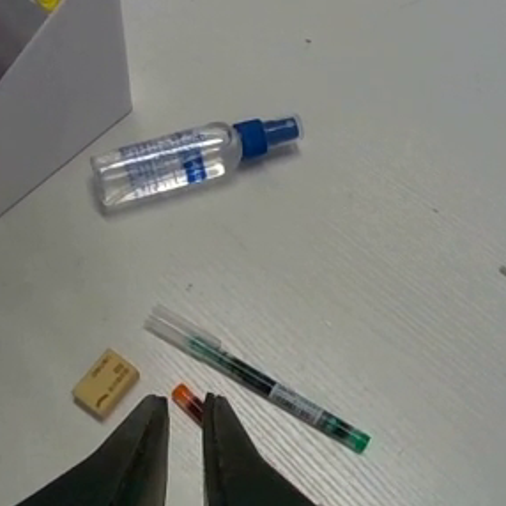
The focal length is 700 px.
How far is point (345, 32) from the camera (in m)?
0.48
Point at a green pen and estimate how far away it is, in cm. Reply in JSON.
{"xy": [165, 324], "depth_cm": 39.8}
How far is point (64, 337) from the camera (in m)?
0.40
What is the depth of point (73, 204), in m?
0.43
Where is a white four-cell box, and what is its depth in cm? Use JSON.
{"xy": [34, 99], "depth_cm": 37.8}
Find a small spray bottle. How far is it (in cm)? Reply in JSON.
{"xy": [137, 174], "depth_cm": 41.8}
